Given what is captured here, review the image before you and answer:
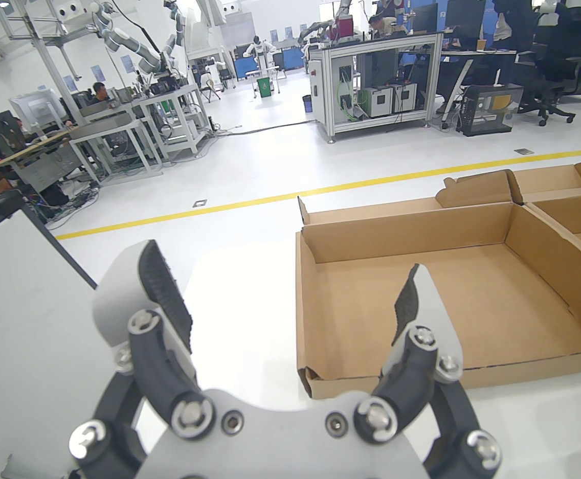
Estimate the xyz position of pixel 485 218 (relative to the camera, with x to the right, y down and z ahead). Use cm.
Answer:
(28.6, -3.2, 35.5)

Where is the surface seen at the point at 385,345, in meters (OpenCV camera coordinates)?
(0.109, 0.120, 0.272)

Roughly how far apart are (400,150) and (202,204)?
2070 millimetres

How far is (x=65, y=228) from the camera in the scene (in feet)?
8.188

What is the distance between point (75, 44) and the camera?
3707mm

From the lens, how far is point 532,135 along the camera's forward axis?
2.401m

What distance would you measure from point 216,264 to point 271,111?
4886 millimetres

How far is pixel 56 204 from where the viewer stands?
9.790ft

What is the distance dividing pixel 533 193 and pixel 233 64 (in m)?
7.238

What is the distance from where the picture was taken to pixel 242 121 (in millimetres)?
4450

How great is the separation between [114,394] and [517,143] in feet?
10.916

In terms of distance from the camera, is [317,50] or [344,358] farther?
[317,50]

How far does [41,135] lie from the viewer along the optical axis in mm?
3023

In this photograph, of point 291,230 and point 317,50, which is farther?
point 317,50

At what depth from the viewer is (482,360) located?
24.1 centimetres

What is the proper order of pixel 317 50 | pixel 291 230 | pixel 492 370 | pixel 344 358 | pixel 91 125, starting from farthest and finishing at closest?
1. pixel 91 125
2. pixel 317 50
3. pixel 291 230
4. pixel 344 358
5. pixel 492 370

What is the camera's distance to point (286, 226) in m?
1.857

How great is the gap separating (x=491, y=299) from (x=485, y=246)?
10.7 centimetres

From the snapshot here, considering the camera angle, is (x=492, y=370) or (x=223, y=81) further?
(x=223, y=81)

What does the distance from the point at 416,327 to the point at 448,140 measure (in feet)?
10.259

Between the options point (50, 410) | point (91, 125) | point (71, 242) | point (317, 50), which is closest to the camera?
point (50, 410)

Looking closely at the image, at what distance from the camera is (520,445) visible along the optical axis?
18.0 cm

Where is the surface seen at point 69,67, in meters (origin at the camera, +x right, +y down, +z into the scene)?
(-3.388, -2.656, 3.488)
